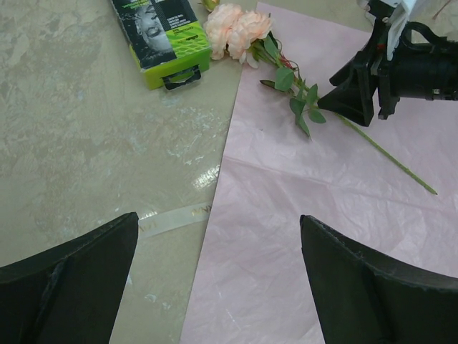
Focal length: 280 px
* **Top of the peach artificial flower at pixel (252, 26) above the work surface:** 2.6 in
